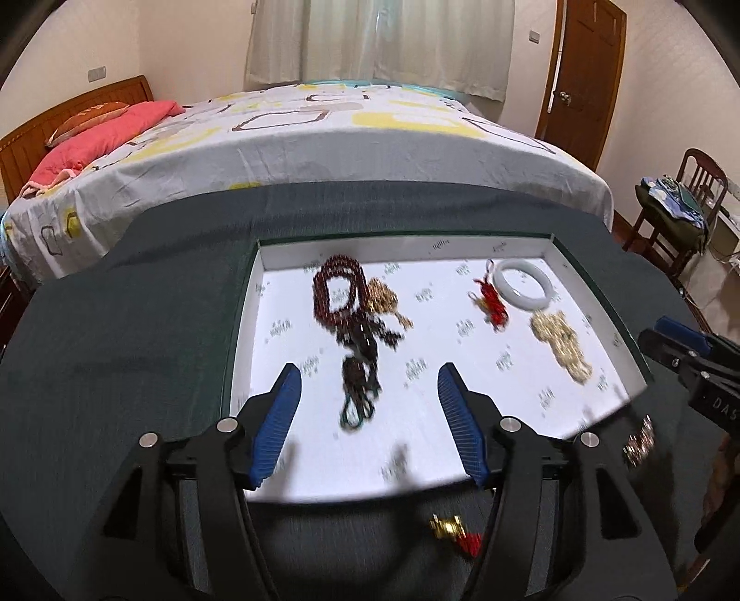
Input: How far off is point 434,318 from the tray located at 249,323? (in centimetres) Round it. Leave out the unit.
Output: 15
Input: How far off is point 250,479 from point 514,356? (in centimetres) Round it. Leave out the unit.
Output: 21
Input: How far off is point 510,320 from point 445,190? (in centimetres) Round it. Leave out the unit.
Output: 29
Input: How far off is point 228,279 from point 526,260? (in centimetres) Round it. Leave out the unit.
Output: 33
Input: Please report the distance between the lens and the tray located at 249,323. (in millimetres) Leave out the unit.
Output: 206
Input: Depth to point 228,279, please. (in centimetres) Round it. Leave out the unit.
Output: 26
